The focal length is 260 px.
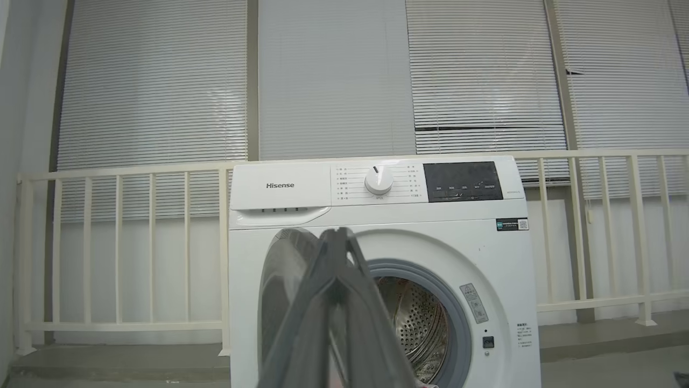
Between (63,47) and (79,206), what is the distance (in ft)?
2.773

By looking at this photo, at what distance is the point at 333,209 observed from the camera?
0.489 metres

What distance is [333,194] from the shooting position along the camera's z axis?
0.495 metres

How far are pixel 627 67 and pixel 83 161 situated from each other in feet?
9.054

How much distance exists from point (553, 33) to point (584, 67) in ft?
0.754

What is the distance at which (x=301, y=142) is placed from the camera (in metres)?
1.246

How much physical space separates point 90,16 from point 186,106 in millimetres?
764

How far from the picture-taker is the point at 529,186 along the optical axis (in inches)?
46.51

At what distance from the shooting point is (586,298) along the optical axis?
1.182m

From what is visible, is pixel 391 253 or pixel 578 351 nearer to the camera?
pixel 391 253

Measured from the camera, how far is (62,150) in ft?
4.078

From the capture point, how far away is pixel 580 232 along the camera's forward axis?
3.827 feet

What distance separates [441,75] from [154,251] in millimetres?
1559

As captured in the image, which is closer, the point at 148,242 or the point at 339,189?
the point at 339,189

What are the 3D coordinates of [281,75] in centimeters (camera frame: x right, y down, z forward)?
(-29.2, -53.1, 127.4)

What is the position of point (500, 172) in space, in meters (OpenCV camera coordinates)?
(0.307, -0.026, 0.511)

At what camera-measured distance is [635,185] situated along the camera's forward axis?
1029 mm

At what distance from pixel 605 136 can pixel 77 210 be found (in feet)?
8.349

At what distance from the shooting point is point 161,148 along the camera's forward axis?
49.02 inches

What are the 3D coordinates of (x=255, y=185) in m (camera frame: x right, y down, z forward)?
(-0.164, -0.001, 0.500)
